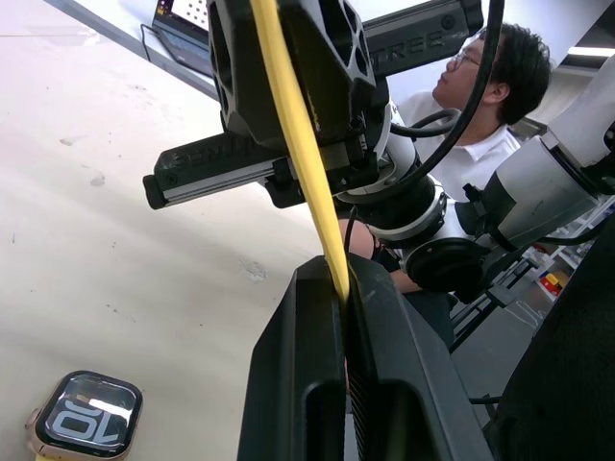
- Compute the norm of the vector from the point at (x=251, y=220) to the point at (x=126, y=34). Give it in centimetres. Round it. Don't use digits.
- Eighty centimetres
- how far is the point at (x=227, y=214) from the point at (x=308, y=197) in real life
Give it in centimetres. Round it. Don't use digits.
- Twenty-nine centimetres
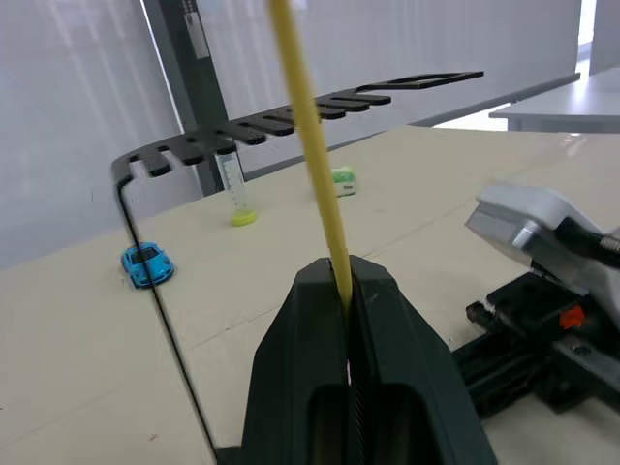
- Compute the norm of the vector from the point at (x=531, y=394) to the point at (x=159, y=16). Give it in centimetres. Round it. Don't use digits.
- Eighty-four centimetres
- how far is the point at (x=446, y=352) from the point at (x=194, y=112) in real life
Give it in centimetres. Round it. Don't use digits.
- Eighty-three centimetres
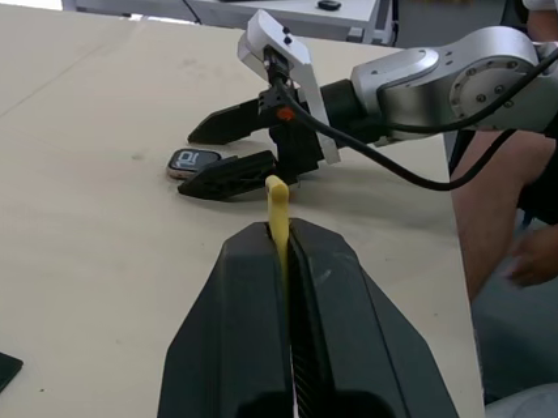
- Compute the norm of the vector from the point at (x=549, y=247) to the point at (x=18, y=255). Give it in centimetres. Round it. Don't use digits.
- Eighty-nine centimetres
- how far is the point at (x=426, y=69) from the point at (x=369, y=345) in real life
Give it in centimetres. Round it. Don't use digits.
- Thirty-one centimetres
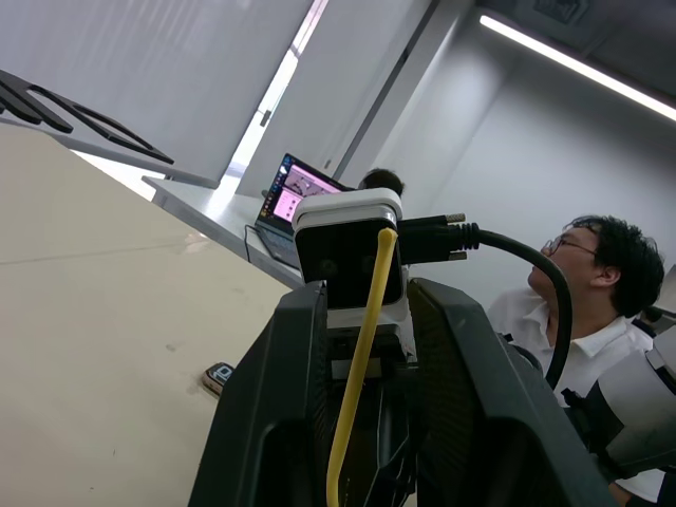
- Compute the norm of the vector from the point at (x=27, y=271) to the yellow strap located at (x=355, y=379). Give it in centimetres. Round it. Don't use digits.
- Thirty-six centimetres
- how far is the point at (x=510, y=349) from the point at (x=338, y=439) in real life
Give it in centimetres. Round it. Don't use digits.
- Five centimetres
